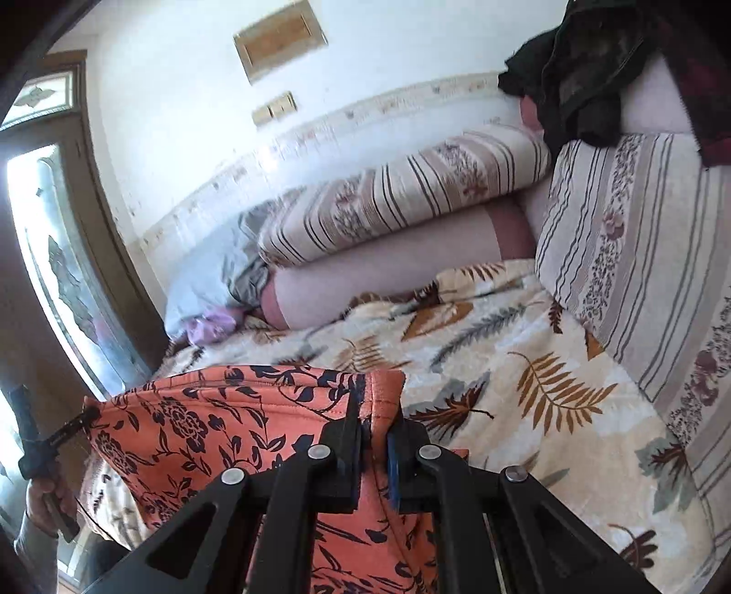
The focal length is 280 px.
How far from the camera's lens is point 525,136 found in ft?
1.440

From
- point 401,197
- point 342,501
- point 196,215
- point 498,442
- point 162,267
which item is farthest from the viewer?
point 162,267

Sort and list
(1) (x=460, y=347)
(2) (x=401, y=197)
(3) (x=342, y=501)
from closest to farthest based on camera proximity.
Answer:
(3) (x=342, y=501) → (1) (x=460, y=347) → (2) (x=401, y=197)

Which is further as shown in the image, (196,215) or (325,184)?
(196,215)

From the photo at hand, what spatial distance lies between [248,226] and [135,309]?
835mm

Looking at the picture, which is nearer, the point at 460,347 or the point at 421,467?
the point at 421,467

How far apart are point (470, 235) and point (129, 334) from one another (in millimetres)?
1522

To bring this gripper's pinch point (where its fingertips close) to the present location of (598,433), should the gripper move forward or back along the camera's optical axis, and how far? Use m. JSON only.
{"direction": "forward", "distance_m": 0.098}

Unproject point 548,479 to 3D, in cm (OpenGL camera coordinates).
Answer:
(18.7, -16.6, -21.6)

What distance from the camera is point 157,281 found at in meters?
1.208

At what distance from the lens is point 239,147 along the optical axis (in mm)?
830

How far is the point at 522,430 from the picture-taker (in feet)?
0.939

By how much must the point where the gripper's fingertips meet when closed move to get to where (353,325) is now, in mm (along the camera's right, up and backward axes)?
(-40, 28, -536)

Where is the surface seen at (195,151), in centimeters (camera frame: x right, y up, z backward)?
(-72.5, 70.3, -84.0)

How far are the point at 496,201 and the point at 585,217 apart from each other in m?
0.300

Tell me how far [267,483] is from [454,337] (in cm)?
47.0

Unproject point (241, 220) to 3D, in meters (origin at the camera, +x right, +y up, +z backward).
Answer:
(-0.473, 0.371, -0.910)

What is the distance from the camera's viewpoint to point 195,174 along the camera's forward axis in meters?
0.893

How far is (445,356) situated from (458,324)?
9.7 cm

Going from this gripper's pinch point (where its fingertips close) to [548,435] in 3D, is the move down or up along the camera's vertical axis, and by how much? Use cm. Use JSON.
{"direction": "down", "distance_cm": 9.8}

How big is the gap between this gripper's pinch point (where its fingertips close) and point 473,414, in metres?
0.260

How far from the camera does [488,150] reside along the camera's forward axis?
1.534 feet

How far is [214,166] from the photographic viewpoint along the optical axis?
2.861 feet

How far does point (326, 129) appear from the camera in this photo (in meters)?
0.777

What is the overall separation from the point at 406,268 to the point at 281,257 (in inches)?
12.63

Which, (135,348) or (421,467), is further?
(135,348)

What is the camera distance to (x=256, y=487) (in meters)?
0.061
